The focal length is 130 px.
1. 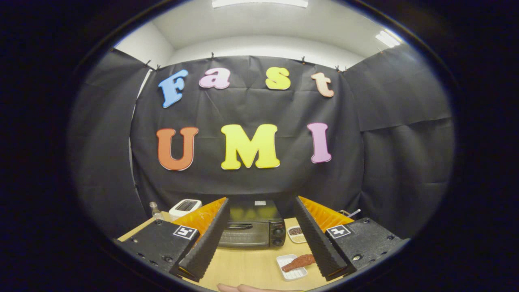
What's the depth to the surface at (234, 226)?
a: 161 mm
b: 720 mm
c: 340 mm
c
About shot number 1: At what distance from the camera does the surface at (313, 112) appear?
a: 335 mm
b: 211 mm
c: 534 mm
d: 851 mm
d
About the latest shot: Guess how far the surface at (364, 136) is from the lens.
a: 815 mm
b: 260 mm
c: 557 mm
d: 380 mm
a
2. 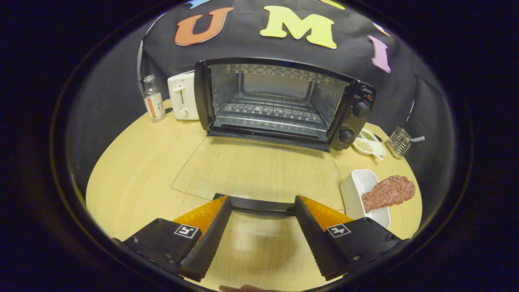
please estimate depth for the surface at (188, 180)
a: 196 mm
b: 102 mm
a
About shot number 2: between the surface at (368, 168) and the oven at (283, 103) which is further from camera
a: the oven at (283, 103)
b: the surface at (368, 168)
a
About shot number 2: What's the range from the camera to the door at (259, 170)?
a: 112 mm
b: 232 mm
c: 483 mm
b
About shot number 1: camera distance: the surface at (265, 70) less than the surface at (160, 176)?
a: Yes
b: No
b
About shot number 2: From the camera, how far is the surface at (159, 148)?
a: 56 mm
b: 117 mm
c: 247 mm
c
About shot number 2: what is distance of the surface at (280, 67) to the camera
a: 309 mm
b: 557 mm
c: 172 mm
c
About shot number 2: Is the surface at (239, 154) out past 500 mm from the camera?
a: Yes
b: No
b
